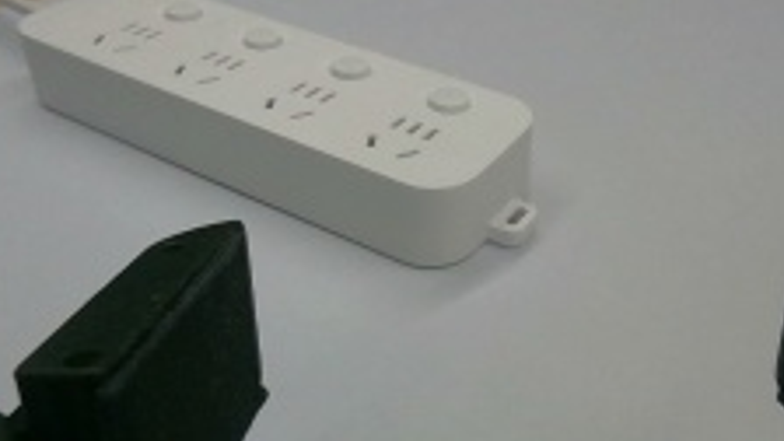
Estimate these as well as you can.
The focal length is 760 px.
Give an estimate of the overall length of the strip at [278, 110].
around 0.20 meters
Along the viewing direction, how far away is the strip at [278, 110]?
around 0.26 meters
